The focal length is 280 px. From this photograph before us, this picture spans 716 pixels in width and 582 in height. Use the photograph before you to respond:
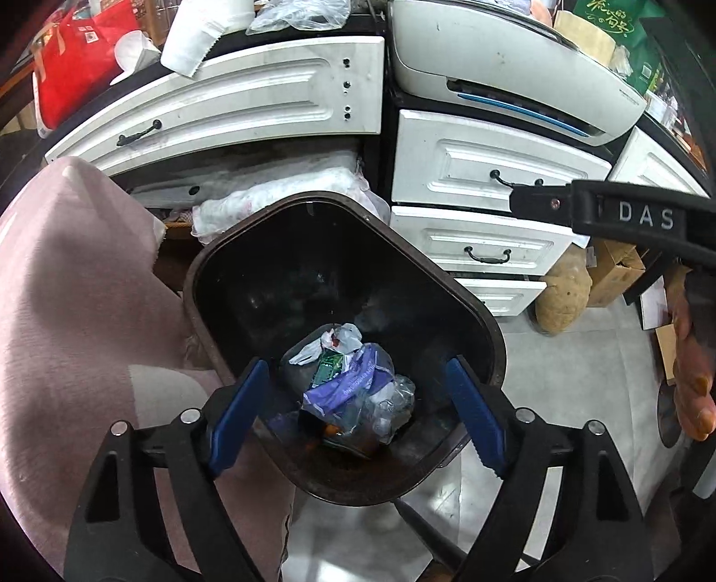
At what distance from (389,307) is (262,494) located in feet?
0.859

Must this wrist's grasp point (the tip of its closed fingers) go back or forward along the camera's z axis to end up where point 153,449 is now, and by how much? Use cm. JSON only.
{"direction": "back", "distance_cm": 7.5}

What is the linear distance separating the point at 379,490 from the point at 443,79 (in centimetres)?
42.1

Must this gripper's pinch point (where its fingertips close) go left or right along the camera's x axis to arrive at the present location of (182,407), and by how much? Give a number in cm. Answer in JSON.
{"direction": "left", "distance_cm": 10.7}

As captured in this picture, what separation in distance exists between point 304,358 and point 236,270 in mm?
243

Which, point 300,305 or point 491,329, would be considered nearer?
point 491,329

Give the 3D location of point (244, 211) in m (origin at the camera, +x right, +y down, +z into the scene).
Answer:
(-0.197, -0.132, 0.427)

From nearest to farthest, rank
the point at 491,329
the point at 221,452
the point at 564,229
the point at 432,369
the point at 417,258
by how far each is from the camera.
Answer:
the point at 221,452 → the point at 491,329 → the point at 417,258 → the point at 432,369 → the point at 564,229

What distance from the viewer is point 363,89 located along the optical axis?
281 mm

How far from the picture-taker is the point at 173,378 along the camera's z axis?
13.6 cm

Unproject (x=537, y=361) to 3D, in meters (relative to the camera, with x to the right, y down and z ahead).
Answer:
(0.568, 0.228, 0.727)

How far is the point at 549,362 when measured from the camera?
0.720m

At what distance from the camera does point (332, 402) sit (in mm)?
341

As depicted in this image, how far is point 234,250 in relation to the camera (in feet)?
0.936

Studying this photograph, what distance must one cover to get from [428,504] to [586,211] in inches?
29.43

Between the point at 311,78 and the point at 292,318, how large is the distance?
366 millimetres

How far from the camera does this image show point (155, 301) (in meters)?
0.179

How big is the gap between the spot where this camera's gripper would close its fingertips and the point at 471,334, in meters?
0.146

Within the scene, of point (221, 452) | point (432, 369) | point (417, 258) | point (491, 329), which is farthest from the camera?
point (432, 369)

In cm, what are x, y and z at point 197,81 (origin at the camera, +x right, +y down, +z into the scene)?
(-22.1, -28.2, 24.3)

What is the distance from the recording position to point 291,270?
36.7cm

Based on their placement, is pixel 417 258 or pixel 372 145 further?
pixel 372 145

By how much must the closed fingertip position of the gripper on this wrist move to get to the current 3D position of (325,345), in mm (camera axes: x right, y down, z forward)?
(-62, 66, 354)

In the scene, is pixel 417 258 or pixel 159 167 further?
pixel 159 167

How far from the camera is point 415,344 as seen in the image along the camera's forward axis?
352 millimetres

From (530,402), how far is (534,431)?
0.809m

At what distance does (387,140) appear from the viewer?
0.370 m
